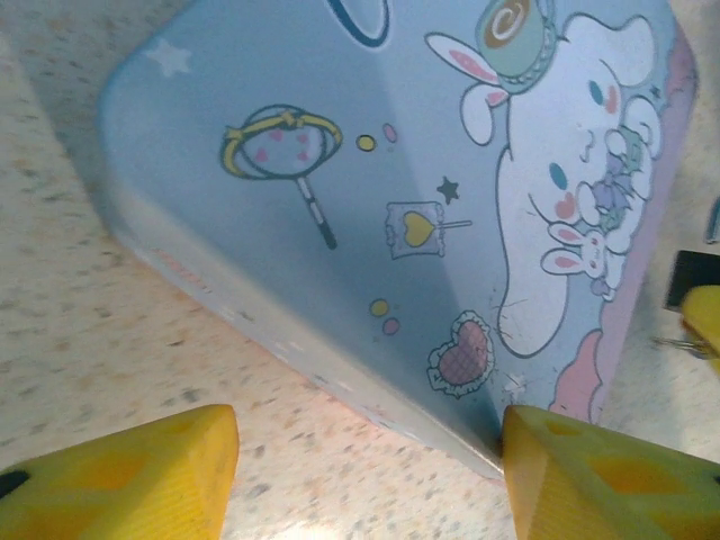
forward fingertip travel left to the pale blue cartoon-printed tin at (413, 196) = 2.0 centimeters
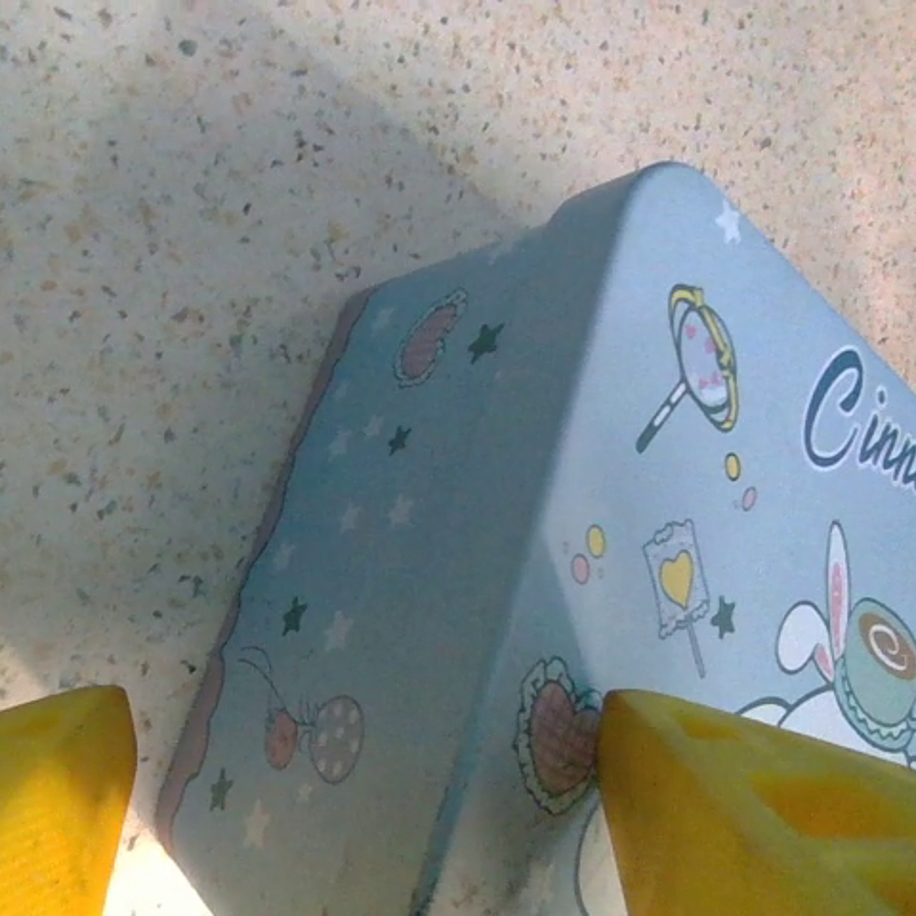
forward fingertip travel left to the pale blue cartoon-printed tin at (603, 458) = 1.5 centimeters
